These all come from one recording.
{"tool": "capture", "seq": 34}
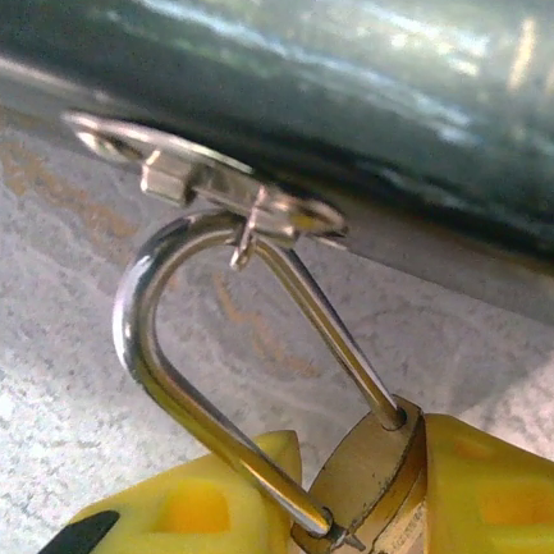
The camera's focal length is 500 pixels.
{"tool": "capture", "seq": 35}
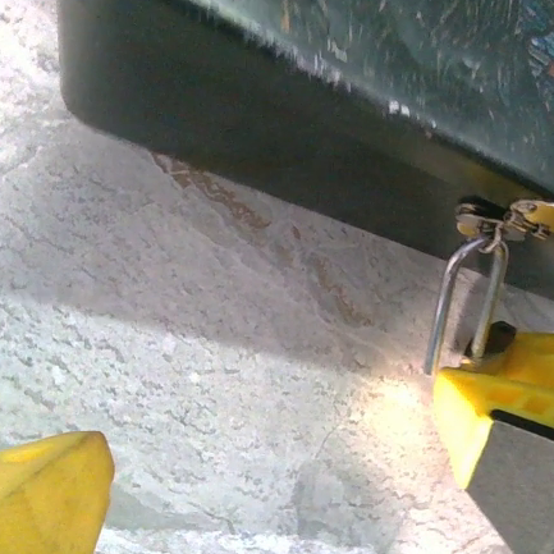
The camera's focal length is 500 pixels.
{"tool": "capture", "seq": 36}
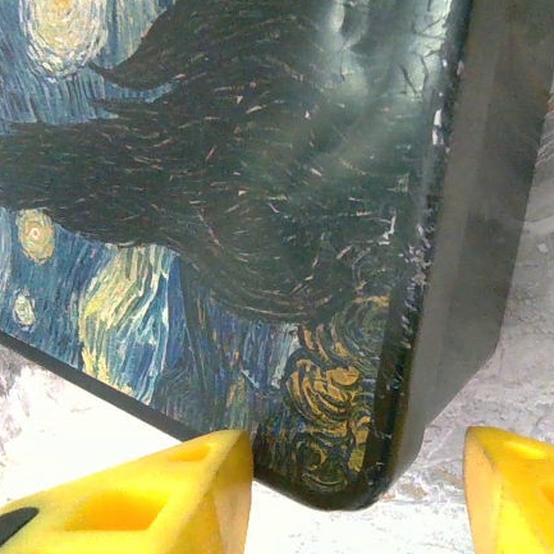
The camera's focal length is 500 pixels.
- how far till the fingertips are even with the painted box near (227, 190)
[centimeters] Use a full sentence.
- The painted box near (227, 190) lies ahead of the gripper tips, along the gripper axis, by 1.8 cm.
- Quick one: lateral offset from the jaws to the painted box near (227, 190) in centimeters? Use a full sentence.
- Compared with the fingertips, the painted box near (227, 190) sits off to the side by 2.3 cm left.
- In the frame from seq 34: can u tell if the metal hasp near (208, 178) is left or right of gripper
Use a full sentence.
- To line up with the metal hasp near (208, 178), the gripper must shift left.
